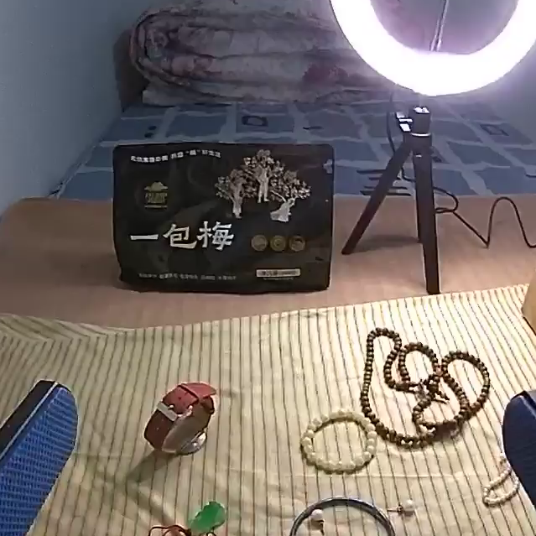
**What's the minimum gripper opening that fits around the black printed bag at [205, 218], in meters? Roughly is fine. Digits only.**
0.16

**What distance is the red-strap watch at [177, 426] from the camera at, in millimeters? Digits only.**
344

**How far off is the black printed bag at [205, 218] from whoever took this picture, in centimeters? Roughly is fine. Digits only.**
55

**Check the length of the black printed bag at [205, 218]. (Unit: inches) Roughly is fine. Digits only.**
9

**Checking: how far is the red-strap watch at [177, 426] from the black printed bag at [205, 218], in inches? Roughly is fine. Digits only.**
10

